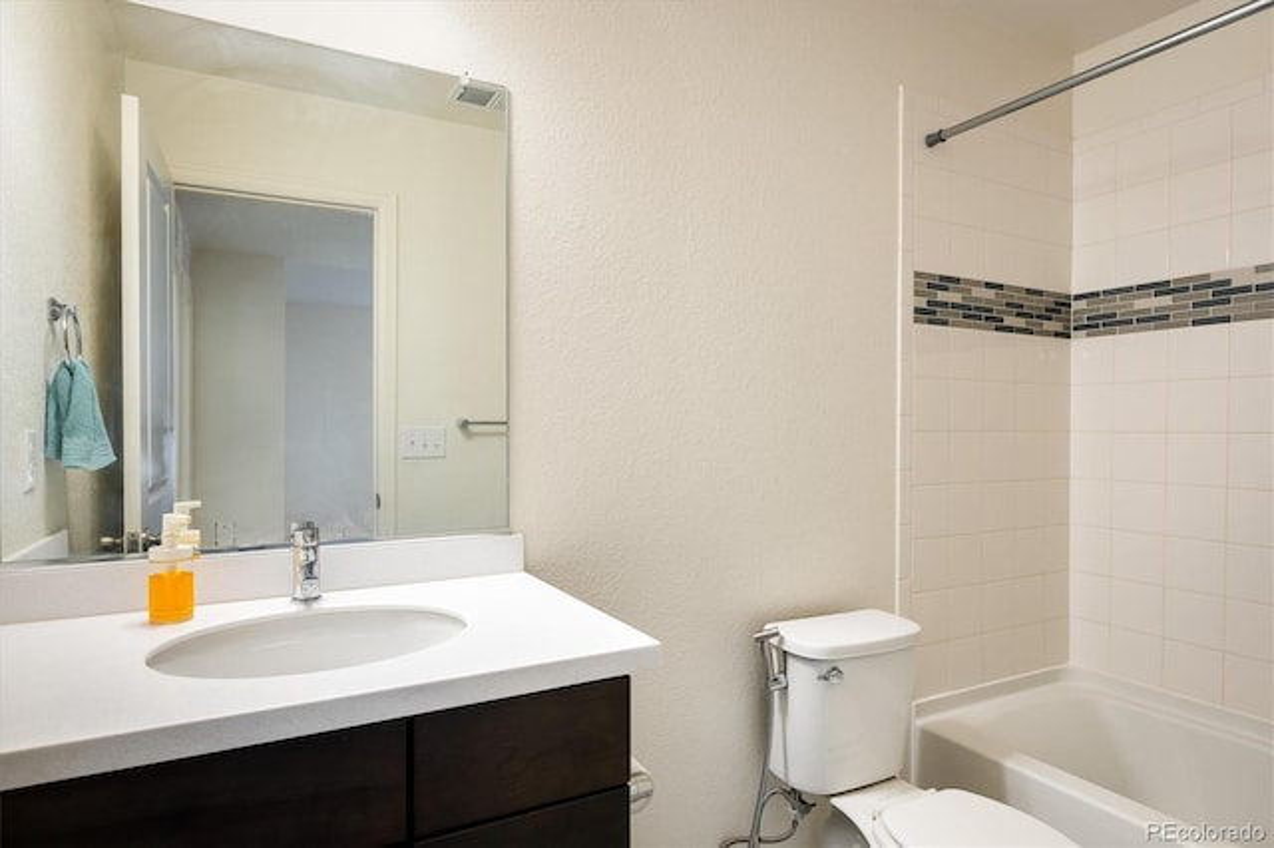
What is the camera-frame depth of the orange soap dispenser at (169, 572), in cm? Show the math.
Edges: (176, 505), (170, 624)
Actual size across the line of sight: about 18.0 cm
Size in the image = sqrt((176 - 170)^2 + (624 - 505)^2) = 119 px
Focal length: about 750 px
Distance = focal length * actual size / size in the image = 750 * 18.0 / 119 = 113.4 cm
